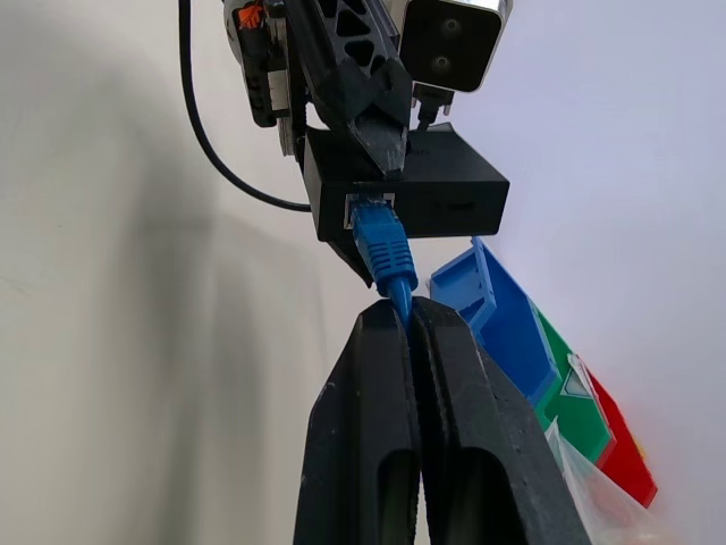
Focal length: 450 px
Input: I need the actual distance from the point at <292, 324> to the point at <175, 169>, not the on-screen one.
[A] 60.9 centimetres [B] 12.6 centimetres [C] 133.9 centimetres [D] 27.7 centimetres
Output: [B] 12.6 centimetres
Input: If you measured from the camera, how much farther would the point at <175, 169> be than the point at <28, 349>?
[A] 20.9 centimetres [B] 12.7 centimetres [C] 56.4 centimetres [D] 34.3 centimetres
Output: [B] 12.7 centimetres
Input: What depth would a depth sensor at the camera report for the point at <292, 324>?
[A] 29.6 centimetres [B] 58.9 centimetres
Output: [A] 29.6 centimetres
